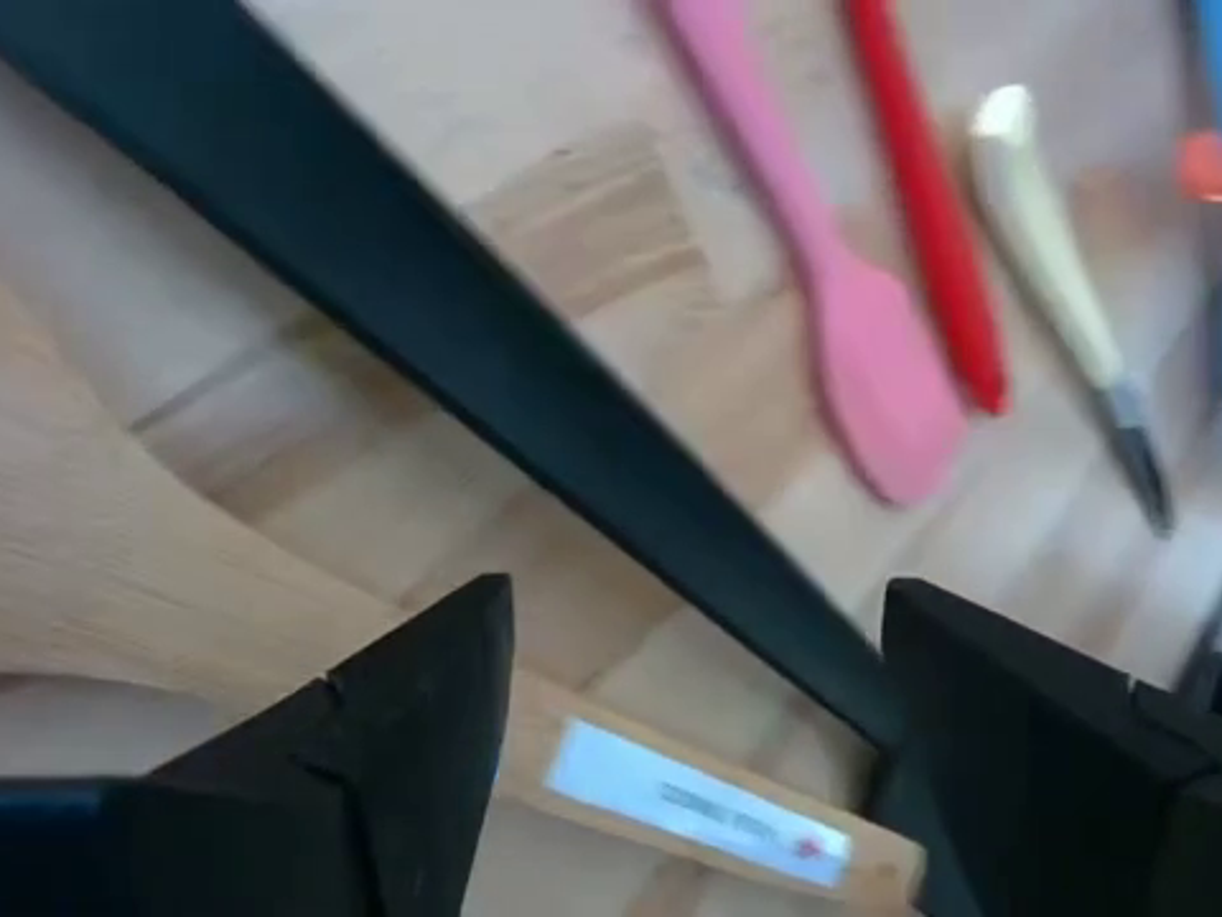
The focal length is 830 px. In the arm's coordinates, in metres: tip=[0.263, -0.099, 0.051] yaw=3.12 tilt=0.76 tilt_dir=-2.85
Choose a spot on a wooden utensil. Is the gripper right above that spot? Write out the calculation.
Wooden utensil: pixel (19, 551)
Where the gripper would land: (518, 553)
Offset right in the picture ≈ -0.068 m
Offset up in the picture ≈ 0.013 m
Picture right, in the arm's axes = (cos(yaw), sin(yaw)) = (cos(3.12), sin(3.12)) = (-1.000, 0.022)
Picture up, in the arm's axes = (-sin(yaw), cos(yaw)) = (-0.022, -1.000)
Move = offset right · picture right + offset up · picture up = -0.068 · (-1.000, 0.022) + 0.013 · (-0.022, -1.000) = (0.068, -0.014) m
Target = tip + move = (0.263, -0.099) + (0.068, -0.014) = (0.331, -0.113) m
Length of the move = √(0.068² + (-0.014)²) = 0.069 m
Lined up (within 0.02 m)? 0.069 ≥ 0.02, so no
